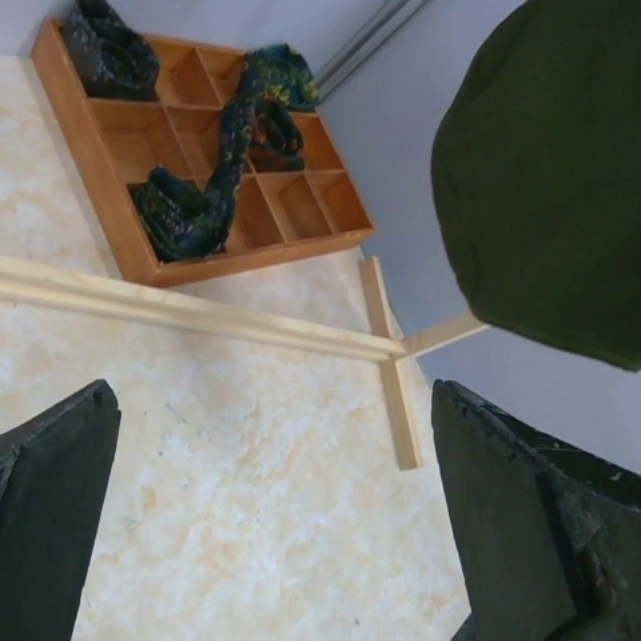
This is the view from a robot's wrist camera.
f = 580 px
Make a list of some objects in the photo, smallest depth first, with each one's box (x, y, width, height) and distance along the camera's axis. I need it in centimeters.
- dark patterned cloth: [132, 45, 186, 217], 50.2 cm
- dark green cloth: [132, 99, 122, 163], 50.2 cm
- dark patterned cloth: [63, 0, 97, 101], 52.9 cm
- dark green cloth: [250, 97, 56, 75], 66.3 cm
- wooden compartment box: [32, 20, 343, 267], 69.1 cm
- dark green cloth: [238, 44, 81, 67], 72.6 cm

